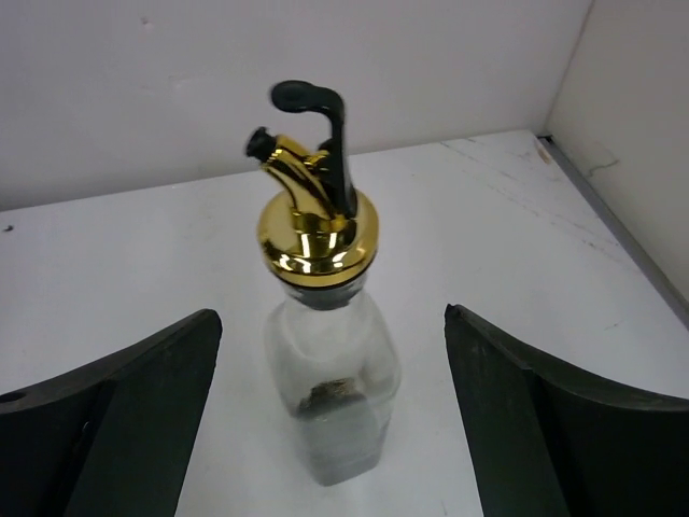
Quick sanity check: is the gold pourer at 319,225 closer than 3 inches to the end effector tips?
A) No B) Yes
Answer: B)
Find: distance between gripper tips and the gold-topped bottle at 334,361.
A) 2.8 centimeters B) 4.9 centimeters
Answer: A)
